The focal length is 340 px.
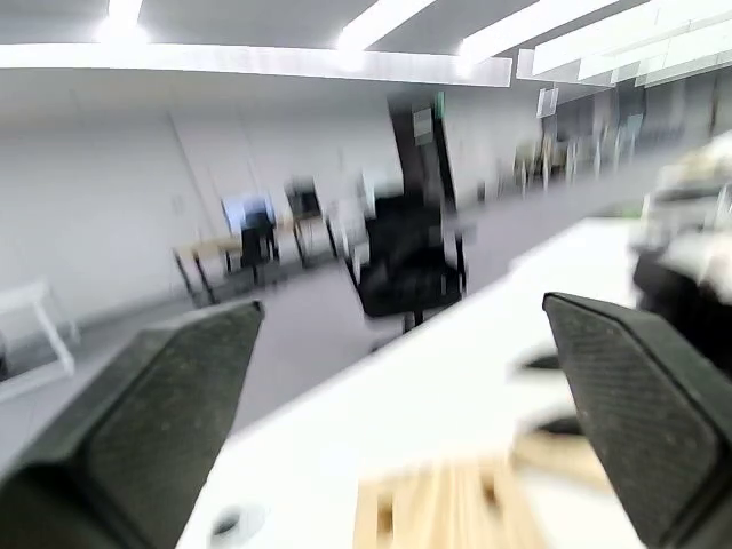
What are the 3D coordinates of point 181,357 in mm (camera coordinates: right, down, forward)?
(-36, 12, 63)

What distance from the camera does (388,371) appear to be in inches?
18.51

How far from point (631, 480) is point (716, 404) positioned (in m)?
0.02

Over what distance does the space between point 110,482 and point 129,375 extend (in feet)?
0.05

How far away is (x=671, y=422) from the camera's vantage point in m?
0.05

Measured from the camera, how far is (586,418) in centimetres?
7.9

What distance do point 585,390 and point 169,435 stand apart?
0.08m

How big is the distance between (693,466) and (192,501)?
82mm

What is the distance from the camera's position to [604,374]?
6.8 centimetres

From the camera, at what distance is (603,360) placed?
69 mm

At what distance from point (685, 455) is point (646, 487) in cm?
1.2

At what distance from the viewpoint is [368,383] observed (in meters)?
0.45

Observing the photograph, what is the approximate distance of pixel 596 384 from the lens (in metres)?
0.07

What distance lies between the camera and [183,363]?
0.208ft

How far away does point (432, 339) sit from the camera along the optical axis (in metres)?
0.53

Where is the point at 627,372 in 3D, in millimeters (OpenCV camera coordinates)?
(44, 14, 61)

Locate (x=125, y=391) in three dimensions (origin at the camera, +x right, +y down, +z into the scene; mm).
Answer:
(-38, 15, 52)

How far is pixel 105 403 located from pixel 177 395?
0.01 m
